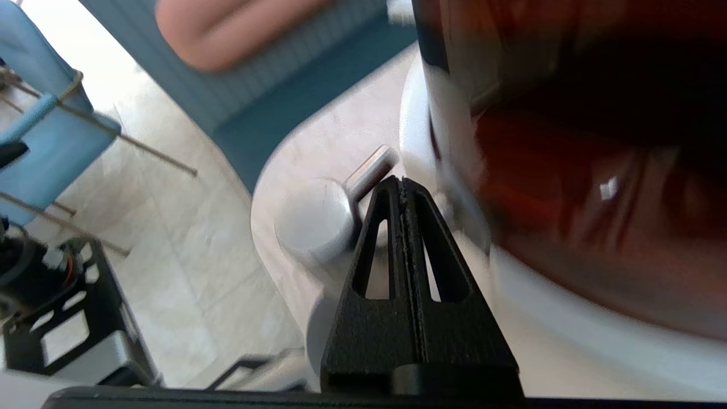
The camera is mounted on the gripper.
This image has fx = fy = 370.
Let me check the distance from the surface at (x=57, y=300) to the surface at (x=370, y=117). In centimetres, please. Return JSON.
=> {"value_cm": 53}
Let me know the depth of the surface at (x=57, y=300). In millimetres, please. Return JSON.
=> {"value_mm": 531}
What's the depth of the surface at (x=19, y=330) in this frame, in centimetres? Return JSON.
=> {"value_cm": 52}
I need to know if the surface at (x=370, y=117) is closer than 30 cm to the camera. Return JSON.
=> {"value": false}
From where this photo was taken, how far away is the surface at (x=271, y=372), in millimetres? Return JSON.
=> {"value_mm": 874}
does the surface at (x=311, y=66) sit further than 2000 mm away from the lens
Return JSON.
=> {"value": false}
